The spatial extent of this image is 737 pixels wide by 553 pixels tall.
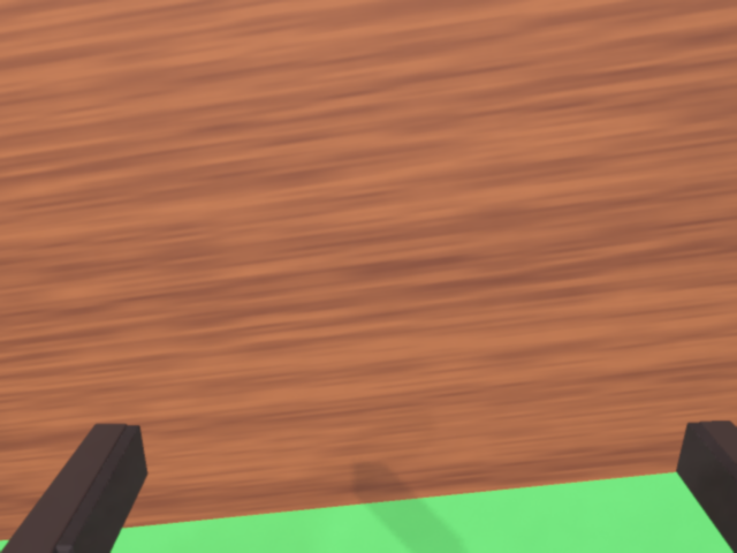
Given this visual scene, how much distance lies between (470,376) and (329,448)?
0.05 meters

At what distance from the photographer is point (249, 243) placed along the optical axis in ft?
0.54

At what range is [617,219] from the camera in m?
0.16

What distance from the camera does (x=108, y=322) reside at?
0.17 meters

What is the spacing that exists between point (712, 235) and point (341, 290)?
9.9 cm

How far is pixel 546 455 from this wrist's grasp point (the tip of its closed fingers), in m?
0.09

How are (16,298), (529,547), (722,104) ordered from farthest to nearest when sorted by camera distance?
(529,547) → (16,298) → (722,104)

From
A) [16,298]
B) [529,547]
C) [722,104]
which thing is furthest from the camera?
[529,547]

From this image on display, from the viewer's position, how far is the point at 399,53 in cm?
14.6

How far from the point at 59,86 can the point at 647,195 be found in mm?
150

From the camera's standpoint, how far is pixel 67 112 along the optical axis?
6.01 inches

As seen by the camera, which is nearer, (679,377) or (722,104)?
(722,104)

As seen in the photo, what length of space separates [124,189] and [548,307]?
0.12m

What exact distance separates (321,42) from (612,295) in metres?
0.10

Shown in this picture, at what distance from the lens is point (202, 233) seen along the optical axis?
16.4 cm

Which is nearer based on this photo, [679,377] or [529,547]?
[679,377]

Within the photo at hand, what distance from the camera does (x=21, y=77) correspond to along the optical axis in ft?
0.49

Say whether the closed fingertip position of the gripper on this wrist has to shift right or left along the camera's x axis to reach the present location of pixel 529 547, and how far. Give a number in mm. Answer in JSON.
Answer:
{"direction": "right", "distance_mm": 44}

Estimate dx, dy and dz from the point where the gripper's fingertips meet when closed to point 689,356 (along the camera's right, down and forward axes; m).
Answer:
(0.083, -0.010, 0.057)

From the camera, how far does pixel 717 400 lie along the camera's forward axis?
7.06 inches

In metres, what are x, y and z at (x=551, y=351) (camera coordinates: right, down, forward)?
(0.052, 0.022, 0.175)

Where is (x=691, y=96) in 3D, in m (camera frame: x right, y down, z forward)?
(0.078, -0.044, 0.148)

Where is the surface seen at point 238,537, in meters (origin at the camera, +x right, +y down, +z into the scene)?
(-0.043, 0.086, 0.203)

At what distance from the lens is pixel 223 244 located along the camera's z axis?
6.48 inches

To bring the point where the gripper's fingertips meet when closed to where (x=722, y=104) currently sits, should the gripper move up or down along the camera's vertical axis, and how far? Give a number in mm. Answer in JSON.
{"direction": "up", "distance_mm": 75}

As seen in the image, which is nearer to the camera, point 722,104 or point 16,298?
point 722,104

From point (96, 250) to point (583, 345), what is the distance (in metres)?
0.14
